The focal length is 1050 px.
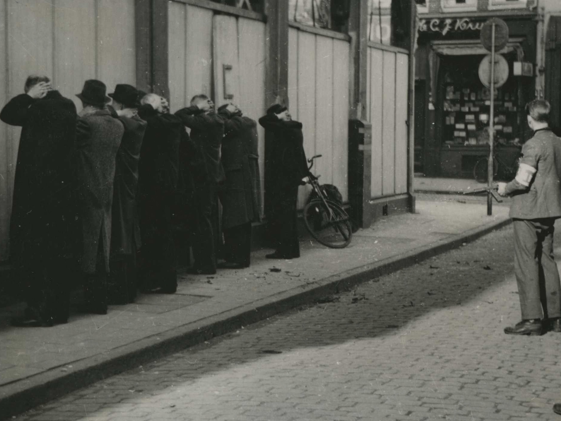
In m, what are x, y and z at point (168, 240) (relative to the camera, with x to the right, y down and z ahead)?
(-1.05, 0.28, 9.86)

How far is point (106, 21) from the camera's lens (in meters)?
10.6

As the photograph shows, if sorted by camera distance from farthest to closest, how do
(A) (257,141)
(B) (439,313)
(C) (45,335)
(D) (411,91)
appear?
(D) (411,91)
(A) (257,141)
(B) (439,313)
(C) (45,335)

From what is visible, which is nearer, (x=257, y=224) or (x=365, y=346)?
(x=365, y=346)

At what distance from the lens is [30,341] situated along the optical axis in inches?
300

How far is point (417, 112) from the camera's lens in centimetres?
3192

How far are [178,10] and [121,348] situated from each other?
5462 mm

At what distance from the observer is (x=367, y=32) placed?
17.3m

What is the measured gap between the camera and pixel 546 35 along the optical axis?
3043 cm

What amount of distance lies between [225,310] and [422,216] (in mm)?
10297

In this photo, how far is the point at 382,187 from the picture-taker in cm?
1827

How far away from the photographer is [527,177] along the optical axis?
822cm

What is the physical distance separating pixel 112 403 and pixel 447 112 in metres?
26.3

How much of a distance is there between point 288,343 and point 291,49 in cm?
729

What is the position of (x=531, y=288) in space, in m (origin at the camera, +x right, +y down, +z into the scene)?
(2.04, 0.63, 8.49)

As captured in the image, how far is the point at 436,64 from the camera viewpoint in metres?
31.6

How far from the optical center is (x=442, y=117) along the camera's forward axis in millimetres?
31718

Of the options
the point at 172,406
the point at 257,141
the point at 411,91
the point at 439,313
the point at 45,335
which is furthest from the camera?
the point at 411,91

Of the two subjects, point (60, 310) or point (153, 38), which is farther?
point (153, 38)

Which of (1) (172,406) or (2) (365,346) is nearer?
(1) (172,406)

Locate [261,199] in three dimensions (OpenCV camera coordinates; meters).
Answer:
(-0.25, -0.15, 13.85)

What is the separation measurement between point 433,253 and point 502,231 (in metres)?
3.96

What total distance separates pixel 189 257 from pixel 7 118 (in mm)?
3907
